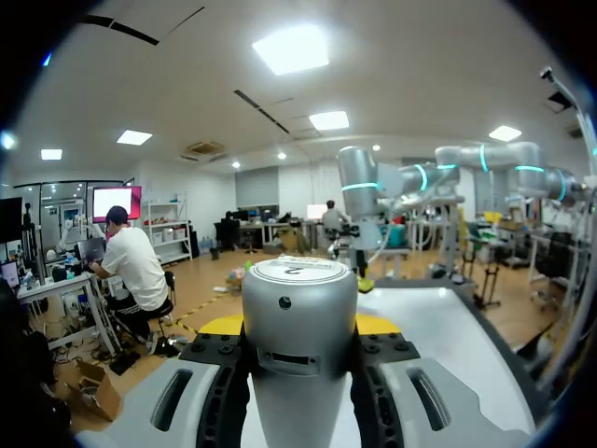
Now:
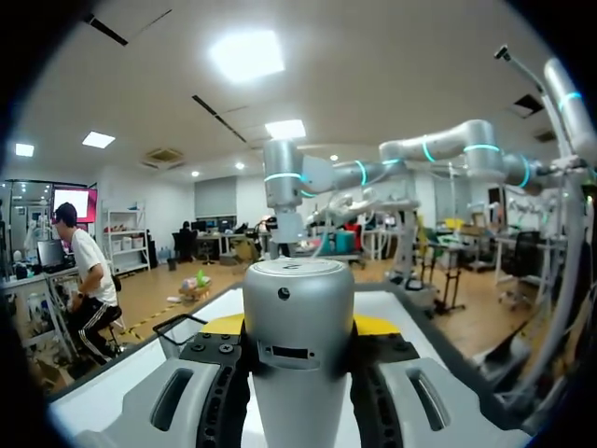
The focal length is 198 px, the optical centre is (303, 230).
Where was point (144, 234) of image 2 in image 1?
[185, 225]
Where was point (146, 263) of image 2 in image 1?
[188, 253]
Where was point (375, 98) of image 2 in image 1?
[417, 91]
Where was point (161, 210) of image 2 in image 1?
[203, 201]
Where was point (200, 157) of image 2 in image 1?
[241, 148]
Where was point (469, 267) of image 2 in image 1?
[506, 263]
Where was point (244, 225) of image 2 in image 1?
[288, 214]
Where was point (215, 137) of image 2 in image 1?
[257, 129]
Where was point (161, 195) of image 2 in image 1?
[202, 186]
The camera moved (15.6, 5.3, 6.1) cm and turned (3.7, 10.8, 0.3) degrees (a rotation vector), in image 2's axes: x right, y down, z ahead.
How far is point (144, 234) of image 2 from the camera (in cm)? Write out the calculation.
Match in image 1: (185, 225)
Lens distortion: too large to triangulate
Depth ≈ 370.3 cm
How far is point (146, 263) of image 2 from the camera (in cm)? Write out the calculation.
Match in image 1: (188, 253)
Lens distortion: too large to triangulate
Depth ≈ 368.6 cm
